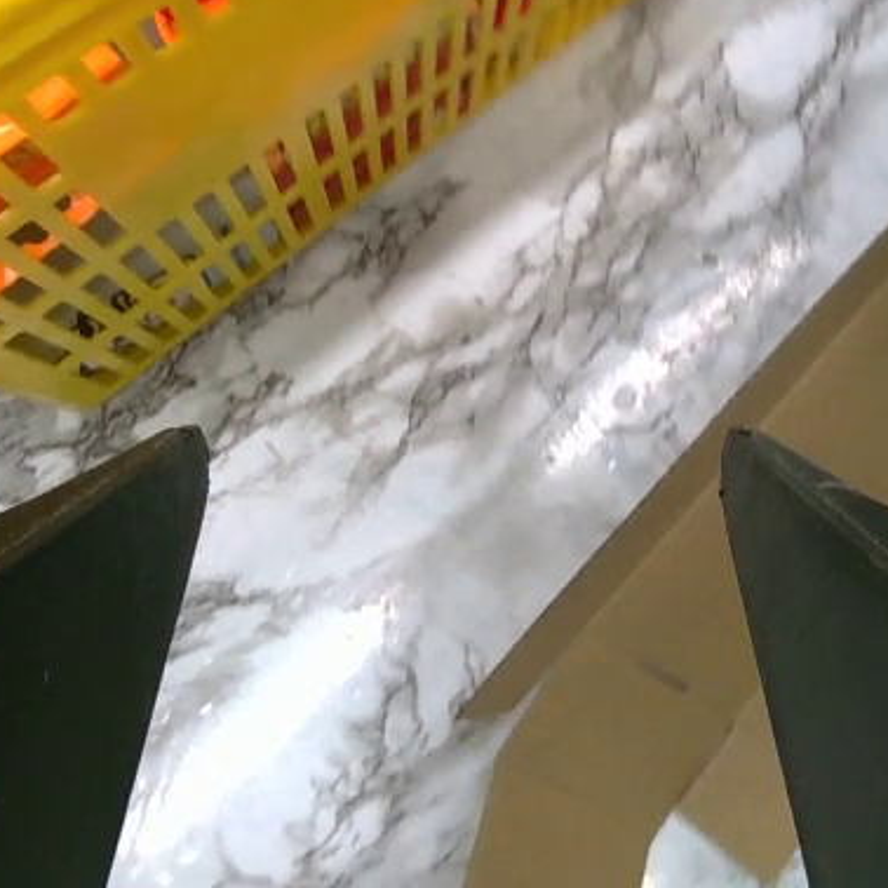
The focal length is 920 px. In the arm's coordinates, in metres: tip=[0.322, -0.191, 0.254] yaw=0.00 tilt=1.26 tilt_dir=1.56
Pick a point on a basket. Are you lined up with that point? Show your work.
Basket: at (31, 182)
Where the gripper would land, going straight down: (466, 607)
Offset right in the image ≈ -0.115 m
Offset up in the image ≈ 0.091 m
Image right, in the arm's axes = (cos(yaw), sin(yaw)) = (cos(0.00), sin(0.00)) = (1.000, 0.000)
Image up, in the arm's axes = (-sin(yaw), cos(yaw)) = (0.000, 1.000)
Move = offset right · image right + offset up · image up = -0.115 · (1.000, 0.000) + 0.091 · (0.000, 1.000) = (-0.115, 0.091) m
Goal = tip + move = (0.322, -0.191) + (-0.115, 0.091) = (0.207, -0.100) m
Length of the move = √((-0.115)² + 0.091²) = 0.147 m
Lined up (within 0.02 m)? 0.147 ≥ 0.02, so no
